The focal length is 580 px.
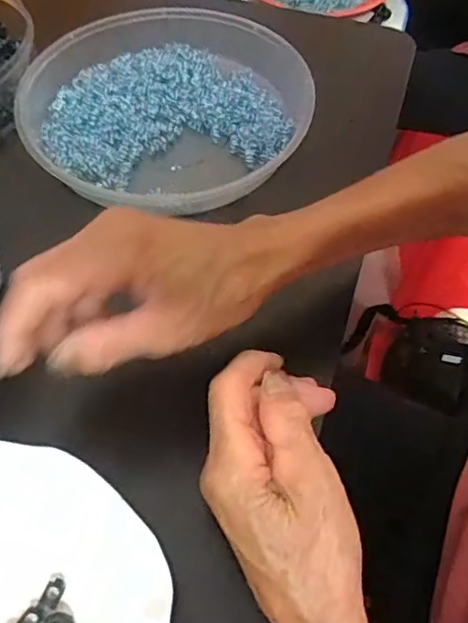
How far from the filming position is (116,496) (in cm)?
30.1

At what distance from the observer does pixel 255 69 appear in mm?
507

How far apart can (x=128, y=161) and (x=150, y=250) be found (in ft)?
0.69

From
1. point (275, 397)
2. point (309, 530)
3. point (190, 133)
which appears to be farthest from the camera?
point (190, 133)

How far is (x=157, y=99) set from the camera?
1.559 feet

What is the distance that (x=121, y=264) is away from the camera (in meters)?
0.25

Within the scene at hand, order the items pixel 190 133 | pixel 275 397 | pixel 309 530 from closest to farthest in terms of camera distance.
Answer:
pixel 309 530
pixel 275 397
pixel 190 133

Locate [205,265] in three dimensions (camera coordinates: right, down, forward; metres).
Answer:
(-0.013, -0.022, 0.264)

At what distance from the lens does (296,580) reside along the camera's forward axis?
0.827 feet

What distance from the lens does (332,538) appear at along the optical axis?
0.26 m

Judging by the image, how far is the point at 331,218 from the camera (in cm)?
29.5

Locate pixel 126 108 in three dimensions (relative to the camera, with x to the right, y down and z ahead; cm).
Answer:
(-9.1, -17.3, 46.7)

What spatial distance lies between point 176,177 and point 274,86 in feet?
0.43

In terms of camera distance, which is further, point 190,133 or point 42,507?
point 190,133

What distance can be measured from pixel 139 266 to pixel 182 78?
0.30 metres

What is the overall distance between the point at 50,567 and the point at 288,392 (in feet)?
0.48

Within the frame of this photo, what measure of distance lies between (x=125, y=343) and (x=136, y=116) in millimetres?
269

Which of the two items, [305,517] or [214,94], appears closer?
[305,517]

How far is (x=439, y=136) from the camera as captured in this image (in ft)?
2.99

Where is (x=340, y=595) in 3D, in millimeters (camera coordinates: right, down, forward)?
(43, 113, 252)

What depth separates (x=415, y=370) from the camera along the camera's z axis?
0.94 metres

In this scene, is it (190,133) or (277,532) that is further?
(190,133)

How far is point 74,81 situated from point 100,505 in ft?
1.19
